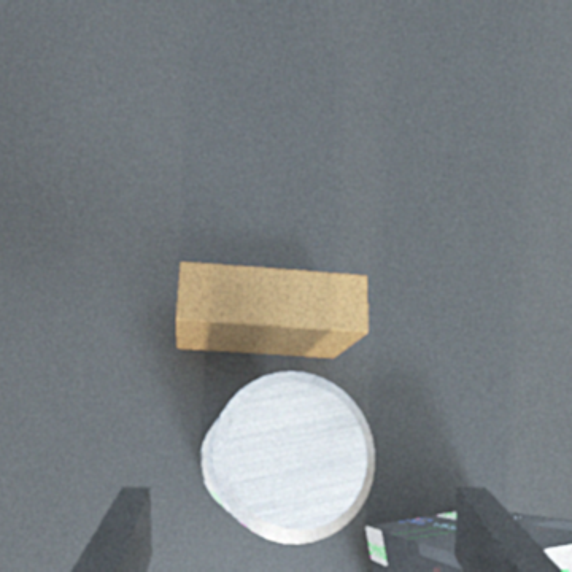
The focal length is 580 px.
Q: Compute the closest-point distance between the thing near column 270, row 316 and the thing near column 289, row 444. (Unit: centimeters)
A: 3
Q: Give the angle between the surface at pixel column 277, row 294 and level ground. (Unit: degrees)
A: 0
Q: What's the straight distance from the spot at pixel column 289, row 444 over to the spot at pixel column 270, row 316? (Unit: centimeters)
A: 9
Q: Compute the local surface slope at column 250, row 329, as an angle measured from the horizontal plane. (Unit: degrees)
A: 88
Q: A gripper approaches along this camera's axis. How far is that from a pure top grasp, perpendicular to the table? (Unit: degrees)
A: 20
